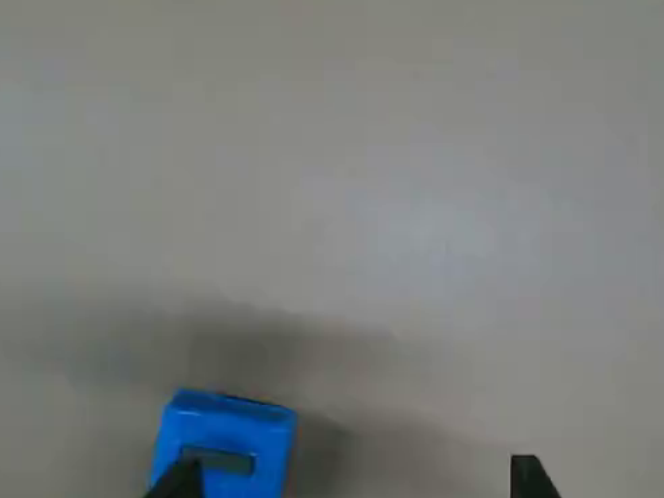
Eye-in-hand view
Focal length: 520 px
Question: How far away along the pointing direction is the blue eraser from the gripper fingertips, in cm?
Answer: Approx. 5.7cm

Question: Which way should I jog the tool to line it up with the blue eraser, left or right?
Answer: Left

